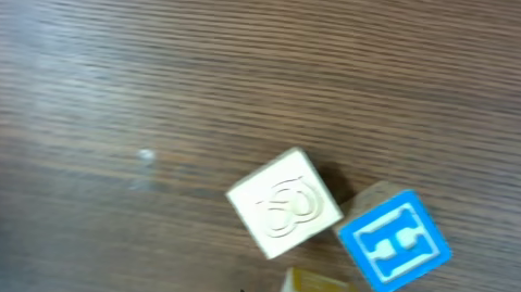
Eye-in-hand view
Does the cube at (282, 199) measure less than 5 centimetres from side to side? Yes.
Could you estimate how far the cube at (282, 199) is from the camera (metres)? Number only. 0.125
